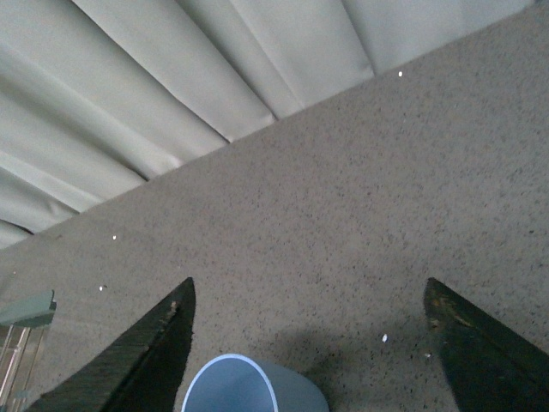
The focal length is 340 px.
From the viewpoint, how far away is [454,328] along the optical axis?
0.084 m

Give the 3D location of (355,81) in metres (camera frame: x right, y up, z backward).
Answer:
(0.101, 0.160, -0.424)

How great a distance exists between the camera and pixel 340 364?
29.1 centimetres

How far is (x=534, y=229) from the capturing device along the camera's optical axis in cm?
25.7

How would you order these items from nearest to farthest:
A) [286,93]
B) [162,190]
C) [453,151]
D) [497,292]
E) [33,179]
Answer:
[497,292] → [453,151] → [286,93] → [162,190] → [33,179]

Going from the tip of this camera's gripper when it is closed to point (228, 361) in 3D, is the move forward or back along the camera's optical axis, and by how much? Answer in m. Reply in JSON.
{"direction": "forward", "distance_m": 0.143}

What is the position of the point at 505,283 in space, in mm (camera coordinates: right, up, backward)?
(172, -55, -253)

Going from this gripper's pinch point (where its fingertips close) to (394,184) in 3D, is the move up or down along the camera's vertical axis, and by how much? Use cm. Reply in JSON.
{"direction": "up", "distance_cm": 4.8}

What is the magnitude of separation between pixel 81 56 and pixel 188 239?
25.0 centimetres

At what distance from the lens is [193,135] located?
0.496 meters

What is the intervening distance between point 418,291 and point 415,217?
2.68 inches

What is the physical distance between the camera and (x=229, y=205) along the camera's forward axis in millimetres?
453

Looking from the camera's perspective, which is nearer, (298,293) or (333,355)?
(333,355)

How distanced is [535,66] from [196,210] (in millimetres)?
414

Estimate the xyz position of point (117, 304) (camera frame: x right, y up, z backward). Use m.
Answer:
(-0.229, -0.137, -0.492)

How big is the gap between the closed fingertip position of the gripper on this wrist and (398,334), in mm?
215

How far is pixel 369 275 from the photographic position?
31.2 centimetres

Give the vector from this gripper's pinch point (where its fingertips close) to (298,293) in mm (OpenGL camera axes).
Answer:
(16, -61, -242)

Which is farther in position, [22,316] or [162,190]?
[22,316]

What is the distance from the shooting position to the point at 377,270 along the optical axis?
0.309m

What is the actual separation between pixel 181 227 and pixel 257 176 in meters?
0.136

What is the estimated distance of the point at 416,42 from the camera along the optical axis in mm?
393

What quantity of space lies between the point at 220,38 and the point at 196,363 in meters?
0.369

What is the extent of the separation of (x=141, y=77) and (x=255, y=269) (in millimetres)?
266

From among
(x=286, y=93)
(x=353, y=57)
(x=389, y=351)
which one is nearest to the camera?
(x=389, y=351)

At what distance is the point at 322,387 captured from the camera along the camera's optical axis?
29.1 centimetres

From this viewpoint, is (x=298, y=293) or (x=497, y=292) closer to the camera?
(x=497, y=292)
